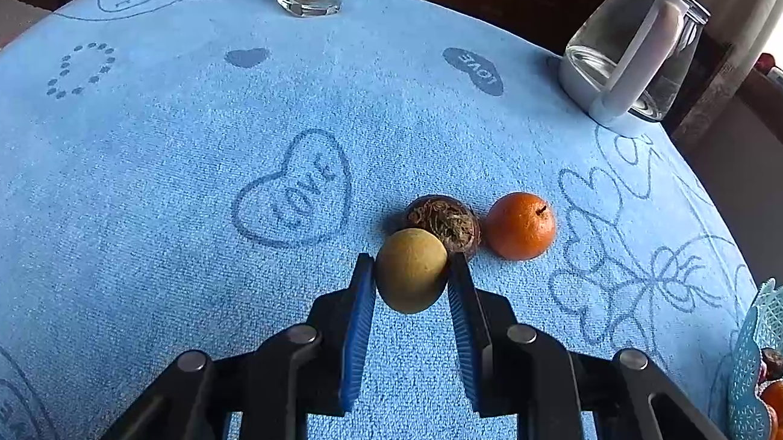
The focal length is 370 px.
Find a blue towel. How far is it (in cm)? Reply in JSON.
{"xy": [144, 164], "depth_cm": 15.6}
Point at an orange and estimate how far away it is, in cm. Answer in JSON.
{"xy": [521, 227], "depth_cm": 18.6}
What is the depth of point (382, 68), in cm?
29.5
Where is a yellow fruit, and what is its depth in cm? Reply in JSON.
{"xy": [412, 270], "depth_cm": 11.1}
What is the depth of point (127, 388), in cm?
8.9
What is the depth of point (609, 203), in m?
0.270
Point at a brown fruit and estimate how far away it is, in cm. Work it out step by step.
Position in the image: (446, 224)
Edges: (412, 202), (479, 240)
Span in the image = √((479 − 412)² + (240 − 202)²) = 77 px
True span ≈ 3.9 cm
Depth = focal length × true span / span in the image = 370 × 3.9 / 77 = 18.7 cm
